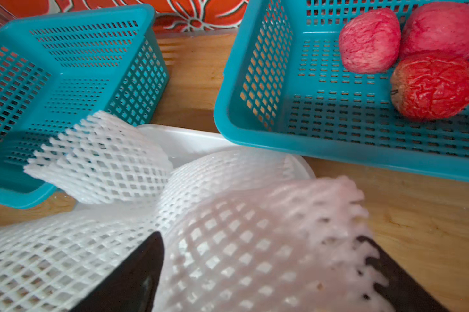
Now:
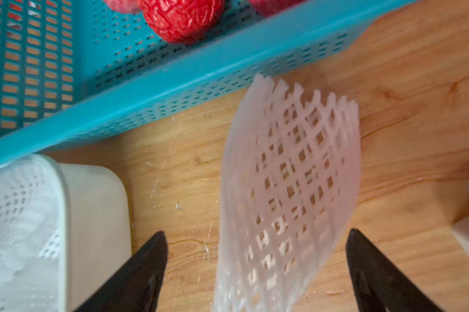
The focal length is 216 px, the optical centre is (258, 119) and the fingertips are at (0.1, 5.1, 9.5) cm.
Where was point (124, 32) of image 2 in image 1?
[331, 80]
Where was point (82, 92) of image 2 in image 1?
[283, 106]
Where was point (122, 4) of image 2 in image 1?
[363, 67]
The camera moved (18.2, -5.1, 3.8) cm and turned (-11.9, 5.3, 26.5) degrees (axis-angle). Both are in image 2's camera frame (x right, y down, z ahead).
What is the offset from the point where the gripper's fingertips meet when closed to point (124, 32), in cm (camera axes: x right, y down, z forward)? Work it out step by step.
Match in image 1: (331, 80)
Lens distortion: small
With the camera's turn undone = (331, 80) rotated by (11.9, -5.3, -26.5) degrees = (278, 8)
Parallax in x = 278 - 124 = 154 px
Pixels from centre = 278 - 258 = 20 px
Depth = (focal length * move right - pixels from centre * move ahead) / parallax = (216 * 18.2 - 20 * 3.8) / 154 = (3931.2 - 76) / 154 = 3855.2 / 154 = 25.0 cm
Right of the camera ≈ -15.5 cm
Down from the camera ≈ -9.4 cm
Offset = (right, down, depth) - fingertips = (-15.5, -9.4, 25.0) - (0.1, 5.1, 9.5) = (-15.6, -14.5, 15.5) cm
Would closing now pinch that exact spot? no
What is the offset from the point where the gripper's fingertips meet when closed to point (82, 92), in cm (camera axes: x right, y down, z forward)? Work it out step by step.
Match in image 1: (283, 106)
Lens distortion: small
With the camera's turn undone = (283, 106) rotated by (11.9, -5.3, -26.5) degrees = (245, 56)
Parallax in x = 245 - 82 = 163 px
Pixels from centre = 245 - 258 = -13 px
Depth = (focal length * move right - pixels from centre * move ahead) / parallax = (216 * 18.2 - (-13) * 3.8) / 163 = (3931.2 - (-49.4)) / 163 = 3980.6 / 163 = 24.4 cm
Right of the camera ≈ -19.9 cm
Down from the camera ≈ -2.8 cm
Offset = (right, down, depth) - fingertips = (-19.9, -2.8, 24.4) - (0.1, 5.1, 9.5) = (-20.0, -7.9, 14.9) cm
Would closing now pinch that exact spot? no
